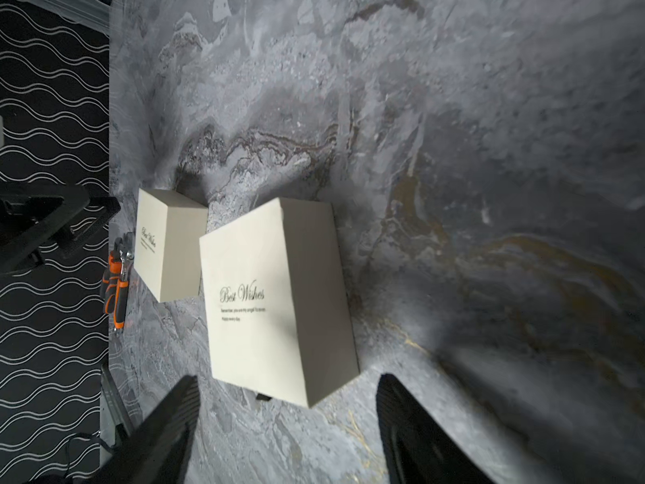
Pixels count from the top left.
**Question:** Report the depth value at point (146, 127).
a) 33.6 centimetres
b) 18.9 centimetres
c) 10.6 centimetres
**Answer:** a)

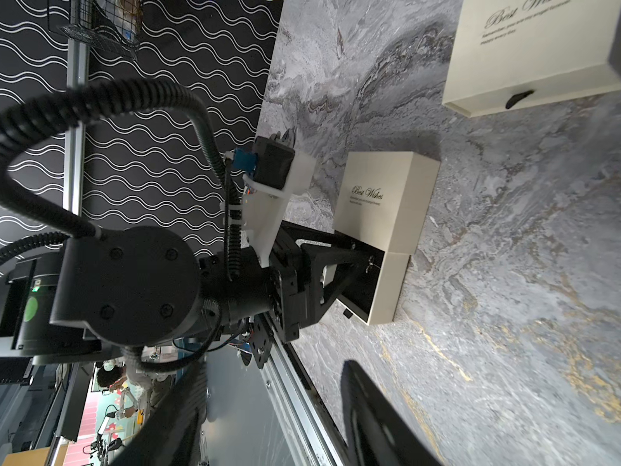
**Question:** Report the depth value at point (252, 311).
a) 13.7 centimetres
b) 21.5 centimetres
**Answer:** b)

